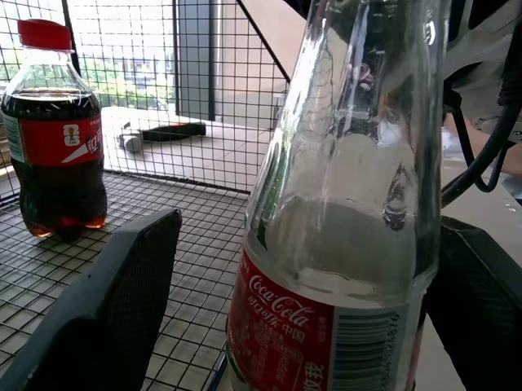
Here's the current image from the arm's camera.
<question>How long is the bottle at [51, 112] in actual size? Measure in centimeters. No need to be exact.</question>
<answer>16 centimetres.</answer>
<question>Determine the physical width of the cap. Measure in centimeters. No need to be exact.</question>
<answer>2 centimetres.</answer>
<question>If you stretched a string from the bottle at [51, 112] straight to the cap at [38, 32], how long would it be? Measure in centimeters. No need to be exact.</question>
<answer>5 centimetres.</answer>
